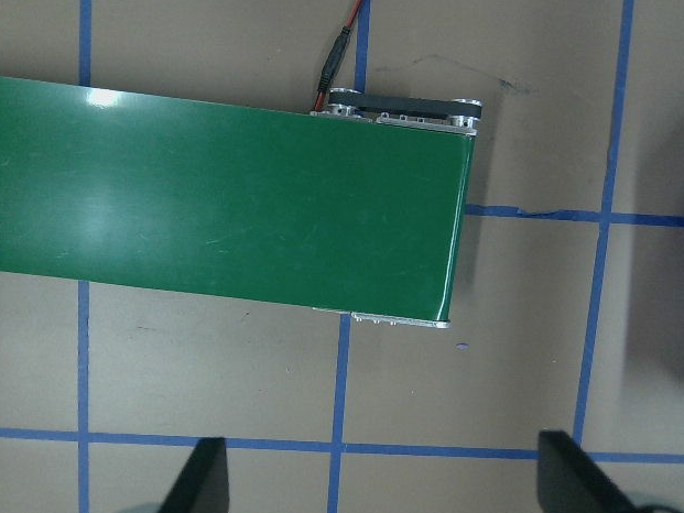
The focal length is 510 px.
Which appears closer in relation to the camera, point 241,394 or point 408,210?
point 408,210

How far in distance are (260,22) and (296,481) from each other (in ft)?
1.42

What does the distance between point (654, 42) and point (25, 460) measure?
0.71m

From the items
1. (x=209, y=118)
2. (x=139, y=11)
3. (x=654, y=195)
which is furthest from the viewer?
(x=654, y=195)

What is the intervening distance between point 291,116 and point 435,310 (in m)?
0.19

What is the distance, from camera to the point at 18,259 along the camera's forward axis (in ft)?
1.31

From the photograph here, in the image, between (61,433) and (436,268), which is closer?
(436,268)

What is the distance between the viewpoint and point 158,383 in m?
0.49

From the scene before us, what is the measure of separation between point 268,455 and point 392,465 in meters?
0.12

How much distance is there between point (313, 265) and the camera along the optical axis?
1.323ft

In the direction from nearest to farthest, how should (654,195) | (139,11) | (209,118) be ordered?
1. (209,118)
2. (139,11)
3. (654,195)

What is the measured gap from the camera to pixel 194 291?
40.4 centimetres

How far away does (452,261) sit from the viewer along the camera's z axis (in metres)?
0.41

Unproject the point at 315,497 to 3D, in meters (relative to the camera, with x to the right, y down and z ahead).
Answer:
(-0.026, 0.239, 0.507)

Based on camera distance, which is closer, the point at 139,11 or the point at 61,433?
the point at 139,11

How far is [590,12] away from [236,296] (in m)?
0.40

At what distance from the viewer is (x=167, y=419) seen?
492mm

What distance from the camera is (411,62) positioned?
17.76 inches

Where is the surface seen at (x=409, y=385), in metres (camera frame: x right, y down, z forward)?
(0.065, 0.125, 0.493)

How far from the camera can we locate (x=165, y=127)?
390 millimetres

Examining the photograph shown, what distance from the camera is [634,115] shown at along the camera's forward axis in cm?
46.3

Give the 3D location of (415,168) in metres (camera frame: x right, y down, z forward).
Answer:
(0.058, -0.068, 0.396)

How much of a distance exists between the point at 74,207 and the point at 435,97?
31.6 centimetres
